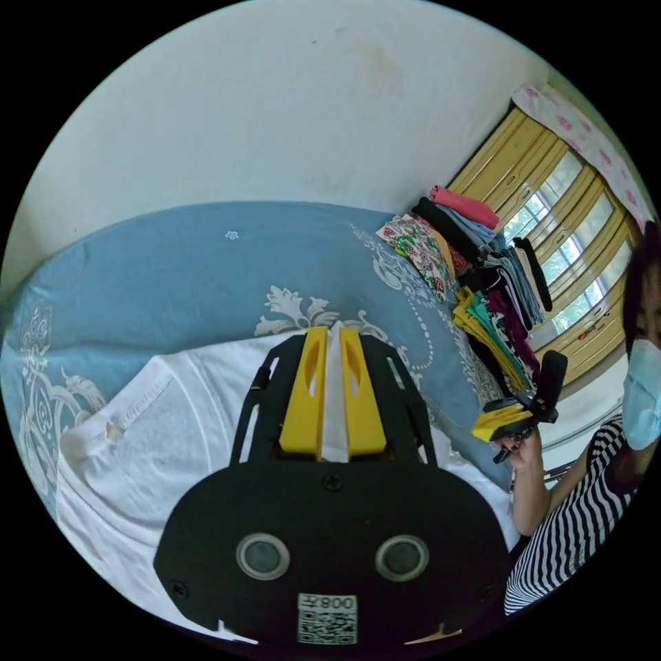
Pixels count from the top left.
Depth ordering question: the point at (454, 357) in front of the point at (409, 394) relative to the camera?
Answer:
no
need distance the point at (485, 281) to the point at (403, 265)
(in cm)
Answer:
about 53.6 cm
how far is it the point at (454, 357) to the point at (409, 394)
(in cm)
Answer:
about 46.9 cm
